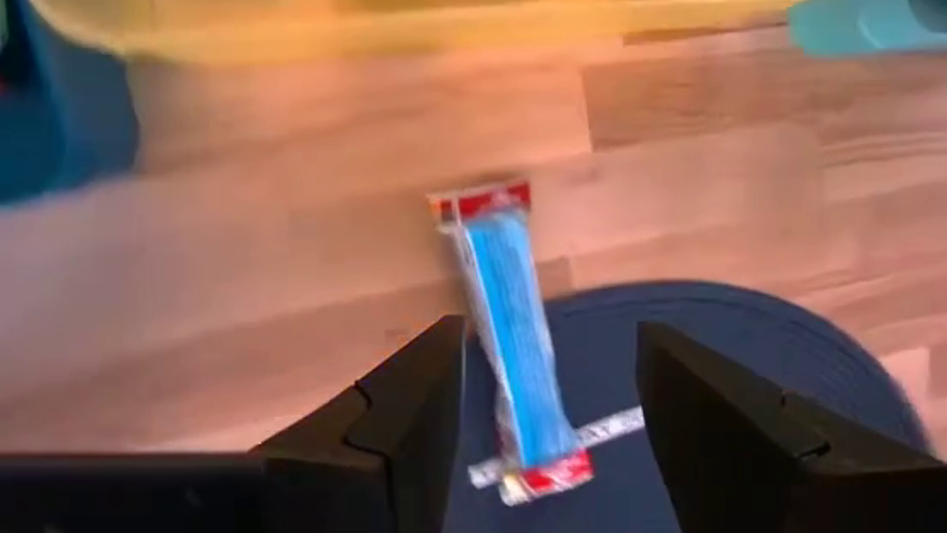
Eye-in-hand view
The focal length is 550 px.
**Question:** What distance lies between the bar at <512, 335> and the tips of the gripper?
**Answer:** ~12 cm

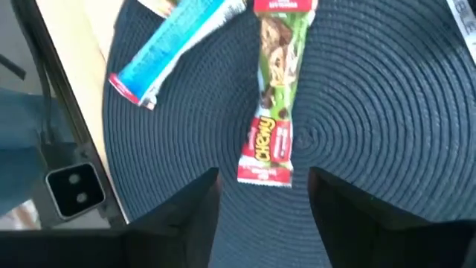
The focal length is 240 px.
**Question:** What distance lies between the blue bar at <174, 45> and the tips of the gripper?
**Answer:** ~12 cm

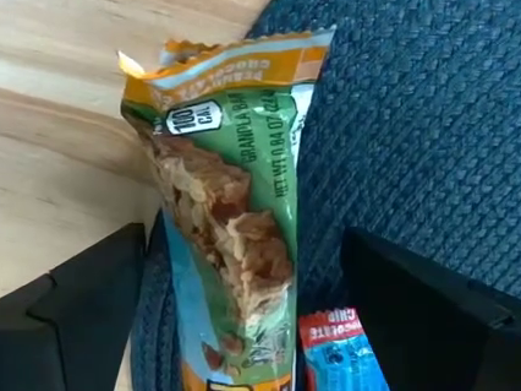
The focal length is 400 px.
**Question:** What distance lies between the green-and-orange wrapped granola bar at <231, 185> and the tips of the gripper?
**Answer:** ~4 cm

